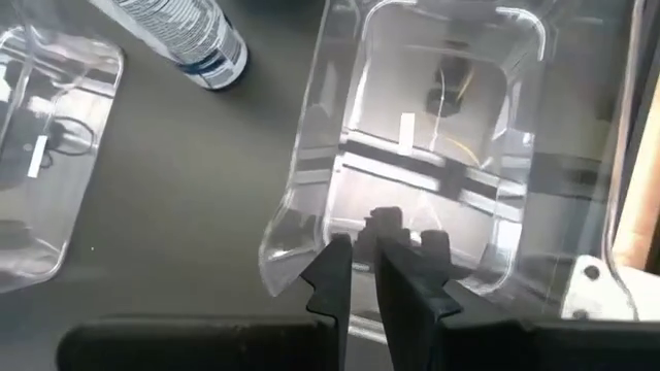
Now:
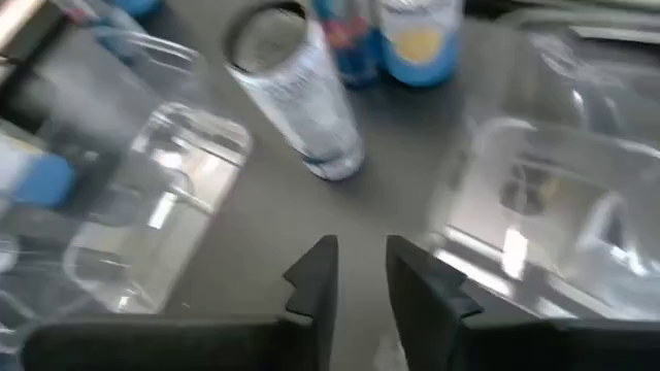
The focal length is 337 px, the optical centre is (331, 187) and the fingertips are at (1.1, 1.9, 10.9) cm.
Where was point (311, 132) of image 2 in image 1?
[174, 33]
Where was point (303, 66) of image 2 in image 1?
out of view
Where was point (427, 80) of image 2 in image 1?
out of view
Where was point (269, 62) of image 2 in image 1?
out of view
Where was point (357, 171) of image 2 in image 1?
[242, 73]
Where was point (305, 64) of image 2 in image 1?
out of view
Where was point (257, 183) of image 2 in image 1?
[138, 108]
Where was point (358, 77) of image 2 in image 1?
out of view
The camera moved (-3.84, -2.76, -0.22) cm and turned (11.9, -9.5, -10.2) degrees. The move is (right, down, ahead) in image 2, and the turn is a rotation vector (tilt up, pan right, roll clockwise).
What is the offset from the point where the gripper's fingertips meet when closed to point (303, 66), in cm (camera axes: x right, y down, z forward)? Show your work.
Same point in image 1: out of view, so can't triangulate
Depth by eye: about 18.5 cm
Right of the camera = (x - centre x) * depth / focal length = (303 - 331) * 18.5 / 337 = -1.5 cm
Down from the camera = (y - centre y) * depth / focal length = (66 - 187) * 18.5 / 337 = -6.6 cm
Offset = (right, down, depth) - fingertips = (-1.5, -6.6, 18.5) - (1.1, 1.9, 10.9) = (-2.6, -8.5, 7.6) cm
Is that point where the fingertips would close? no
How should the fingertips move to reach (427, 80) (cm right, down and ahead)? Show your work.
Same point in image 1: out of view, so can't triangulate
Depth by eye: about 32.1 cm
Right of the camera = (x - centre x) * depth / focal length = (427 - 331) * 32.1 / 337 = 9.1 cm
Down from the camera = (y - centre y) * depth / focal length = (80 - 187) * 32.1 / 337 = -10.2 cm
Offset = (right, down, depth) - fingertips = (9.1, -10.2, 32.1) - (1.1, 1.9, 10.9) = (8.0, -12.1, 21.2) cm
Is that point where the fingertips would close? no
